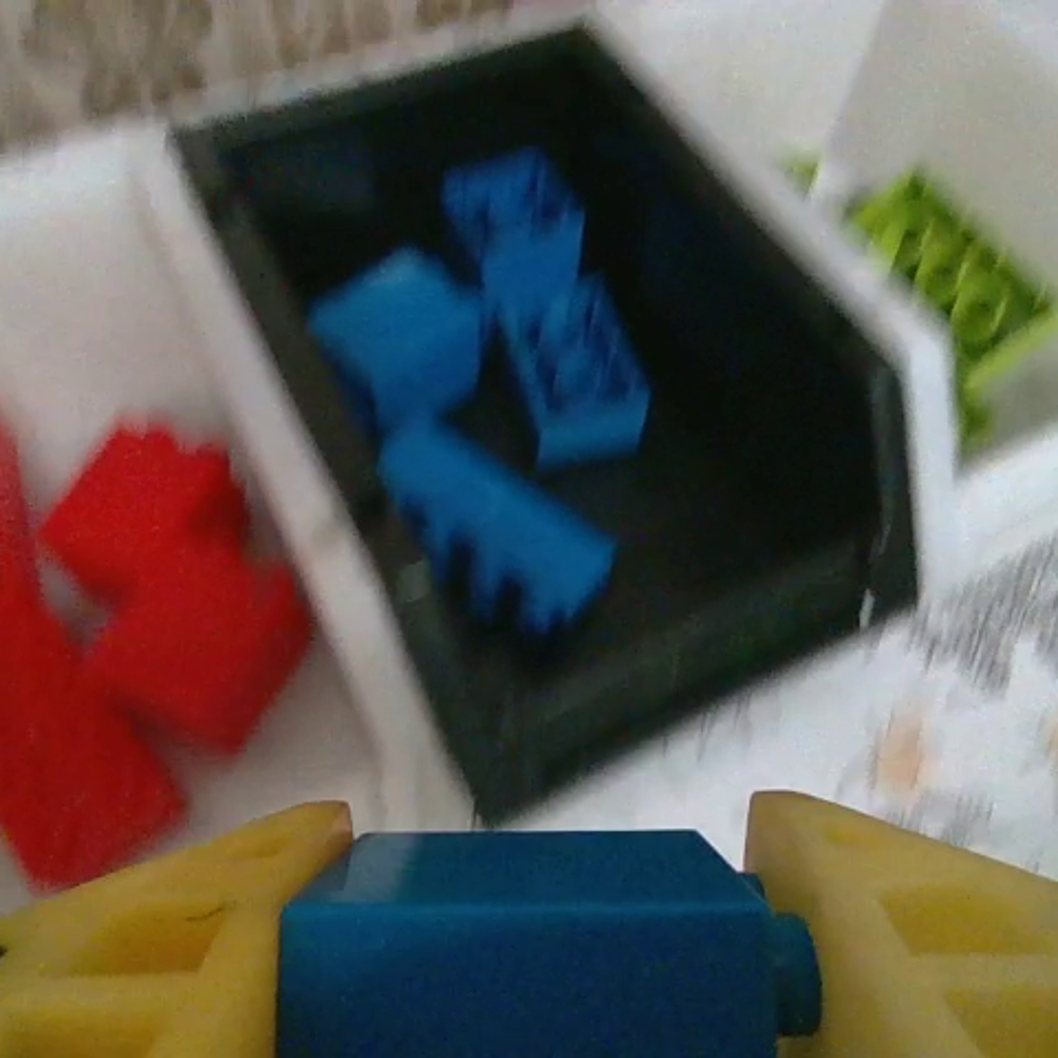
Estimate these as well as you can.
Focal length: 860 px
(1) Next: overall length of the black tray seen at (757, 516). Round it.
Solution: The estimate for the length of the black tray seen at (757, 516) is 18 cm.
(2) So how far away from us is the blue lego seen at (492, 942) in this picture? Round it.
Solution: The blue lego seen at (492, 942) lies at roughly 7 cm from the camera.
